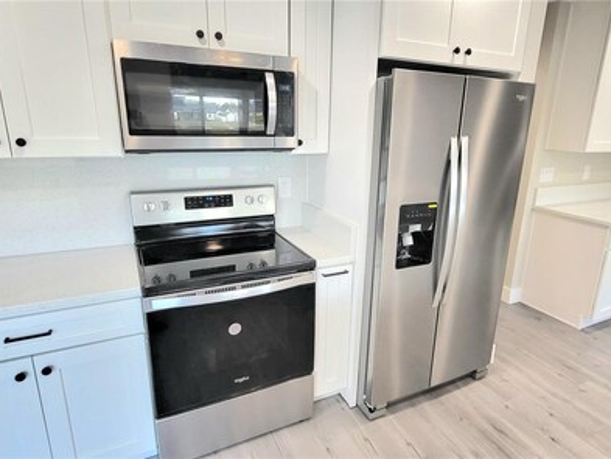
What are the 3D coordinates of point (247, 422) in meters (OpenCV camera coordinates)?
(-0.26, 0.89, 1.84)

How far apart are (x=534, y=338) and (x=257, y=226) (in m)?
2.13

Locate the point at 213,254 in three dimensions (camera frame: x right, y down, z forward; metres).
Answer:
(-0.42, 0.12, 1.87)

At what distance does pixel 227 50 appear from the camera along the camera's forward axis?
64.1 inches

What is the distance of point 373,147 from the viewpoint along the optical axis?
171cm

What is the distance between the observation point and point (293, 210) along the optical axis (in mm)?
2326

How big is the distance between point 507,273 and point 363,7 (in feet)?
8.27

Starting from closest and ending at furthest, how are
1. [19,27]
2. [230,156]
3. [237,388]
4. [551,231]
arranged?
[19,27] → [237,388] → [230,156] → [551,231]

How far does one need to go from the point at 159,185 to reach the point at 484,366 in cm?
208

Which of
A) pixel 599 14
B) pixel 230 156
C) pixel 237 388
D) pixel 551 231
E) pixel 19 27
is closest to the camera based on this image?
pixel 19 27

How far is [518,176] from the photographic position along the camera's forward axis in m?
1.95

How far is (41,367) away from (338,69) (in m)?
1.68

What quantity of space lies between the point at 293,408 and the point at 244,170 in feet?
4.05

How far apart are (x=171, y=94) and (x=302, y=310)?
3.43 feet

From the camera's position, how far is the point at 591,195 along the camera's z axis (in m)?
3.31

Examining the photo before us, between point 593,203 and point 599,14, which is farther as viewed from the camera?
point 593,203

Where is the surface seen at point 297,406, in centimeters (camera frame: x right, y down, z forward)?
(-3, 87, 195)

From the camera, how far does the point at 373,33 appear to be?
161cm

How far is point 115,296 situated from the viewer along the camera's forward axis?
148cm

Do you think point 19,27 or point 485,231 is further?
point 485,231

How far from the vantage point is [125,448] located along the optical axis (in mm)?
1687

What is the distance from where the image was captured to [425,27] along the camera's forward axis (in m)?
1.65

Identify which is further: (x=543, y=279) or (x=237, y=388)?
(x=543, y=279)
